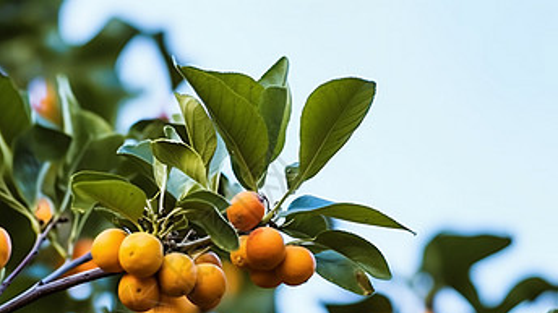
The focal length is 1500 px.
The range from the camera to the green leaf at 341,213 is 775mm.
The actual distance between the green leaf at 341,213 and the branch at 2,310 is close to 182mm.
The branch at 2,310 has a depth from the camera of 773mm.
